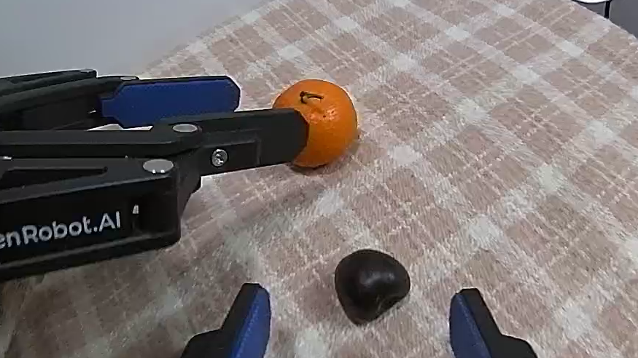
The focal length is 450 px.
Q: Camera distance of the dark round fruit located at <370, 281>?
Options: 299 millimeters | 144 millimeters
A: 144 millimeters
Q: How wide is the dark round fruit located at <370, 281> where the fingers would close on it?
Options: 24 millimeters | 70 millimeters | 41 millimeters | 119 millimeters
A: 24 millimeters
